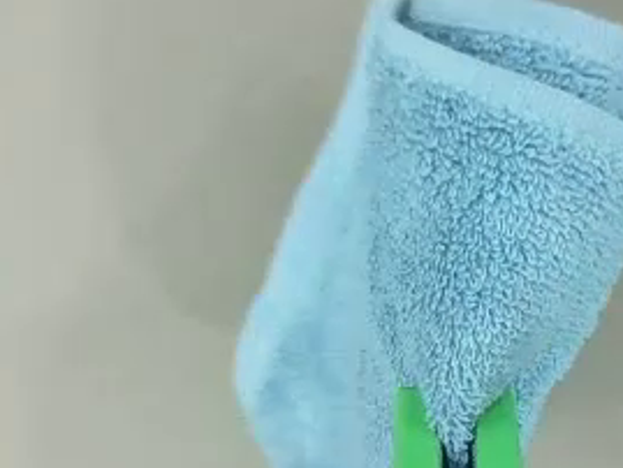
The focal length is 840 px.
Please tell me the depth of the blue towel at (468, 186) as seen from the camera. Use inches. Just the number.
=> 5.1
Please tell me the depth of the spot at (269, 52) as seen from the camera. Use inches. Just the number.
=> 12.7
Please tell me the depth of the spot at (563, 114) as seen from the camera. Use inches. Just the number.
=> 4.9
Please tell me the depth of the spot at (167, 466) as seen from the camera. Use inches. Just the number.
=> 14.1
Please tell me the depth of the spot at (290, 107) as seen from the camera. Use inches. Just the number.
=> 12.8
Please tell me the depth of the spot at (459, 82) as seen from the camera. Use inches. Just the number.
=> 5.1
